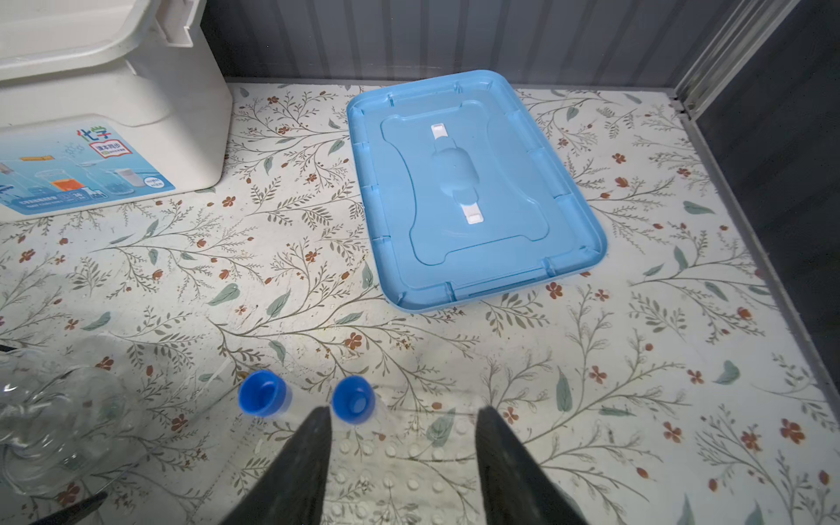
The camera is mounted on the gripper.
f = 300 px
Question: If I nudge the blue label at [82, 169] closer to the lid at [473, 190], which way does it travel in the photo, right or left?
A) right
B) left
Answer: A

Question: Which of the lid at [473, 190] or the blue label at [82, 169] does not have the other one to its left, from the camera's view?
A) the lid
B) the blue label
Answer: B

